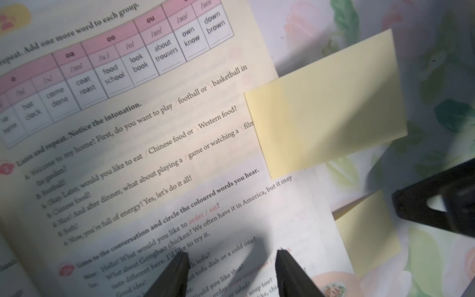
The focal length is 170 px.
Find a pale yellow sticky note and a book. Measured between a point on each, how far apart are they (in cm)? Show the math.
Pale yellow sticky note: pixel (329, 110), depth ≈ 10.2 cm
Book: pixel (134, 174), depth ≈ 9.4 cm
Offset in the image plane ≈ 12.0 cm
Depth offset = 10.2 - 9.4 = 0.8 cm
Total distance = √(offset in the image plane² + depth offset²) = √(12.0² + 0.8²) = 12.0 cm
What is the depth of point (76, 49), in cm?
8.9
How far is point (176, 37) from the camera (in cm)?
9.3
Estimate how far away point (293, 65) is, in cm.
10.6
